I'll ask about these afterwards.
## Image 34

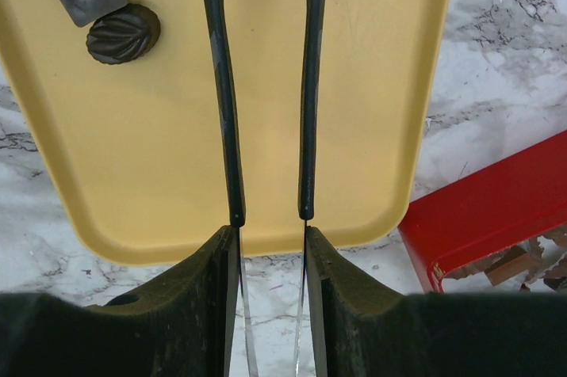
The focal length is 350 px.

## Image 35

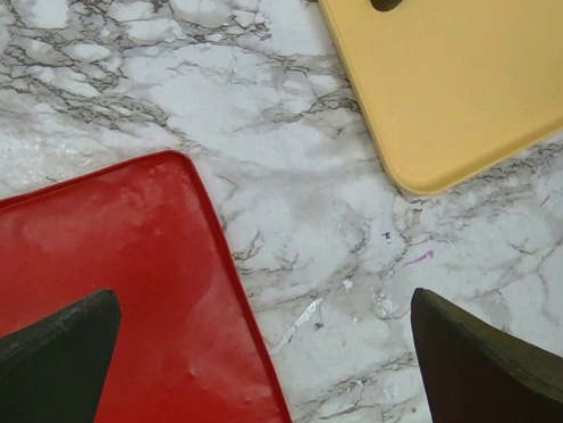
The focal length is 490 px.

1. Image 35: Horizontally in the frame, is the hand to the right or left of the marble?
right
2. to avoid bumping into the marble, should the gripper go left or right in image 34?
left
